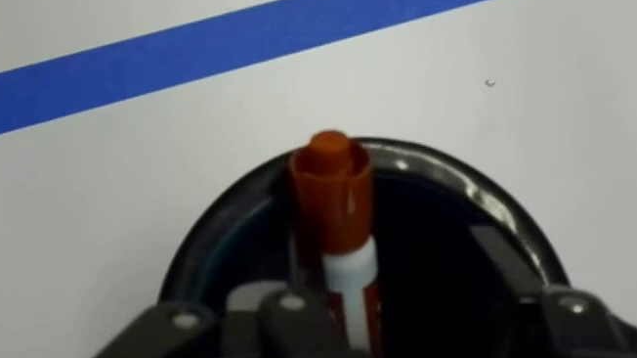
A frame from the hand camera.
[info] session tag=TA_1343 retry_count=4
1. What's the distance to the marker at pixel x=346, y=220 from the camera position?
Somewhere near 15.7 cm.
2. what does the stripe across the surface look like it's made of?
it looks like it's made of tape.
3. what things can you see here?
marker, dark bowl, blue tape, gripper fingers, white surface
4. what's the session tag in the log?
the session tag is TA_1343.
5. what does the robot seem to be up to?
it seems to be picking a marker out of a dark bowl or putting it in.
